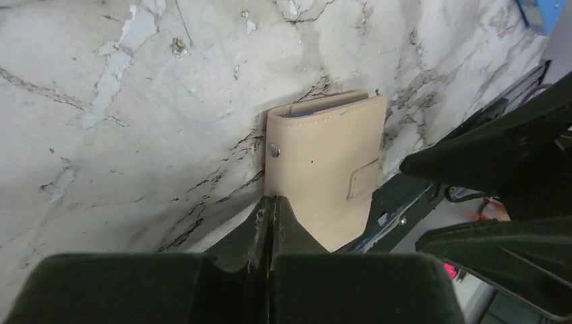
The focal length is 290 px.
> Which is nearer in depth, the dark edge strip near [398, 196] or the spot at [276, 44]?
the spot at [276, 44]
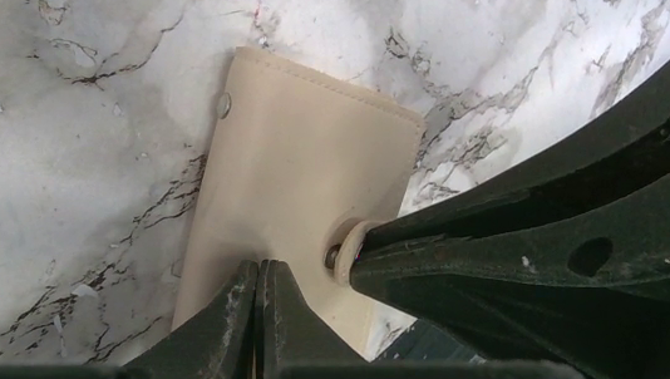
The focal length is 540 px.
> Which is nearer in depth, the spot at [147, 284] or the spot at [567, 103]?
the spot at [147, 284]
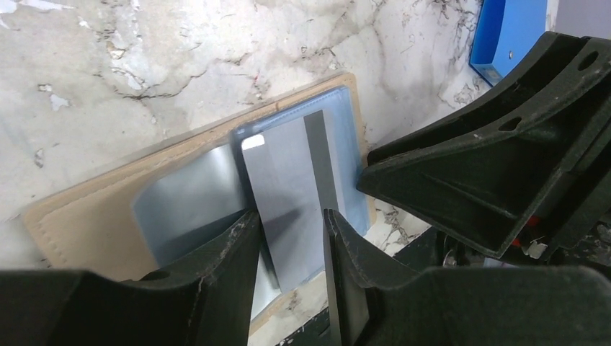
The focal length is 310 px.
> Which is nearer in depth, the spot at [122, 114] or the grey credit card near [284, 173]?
the spot at [122, 114]
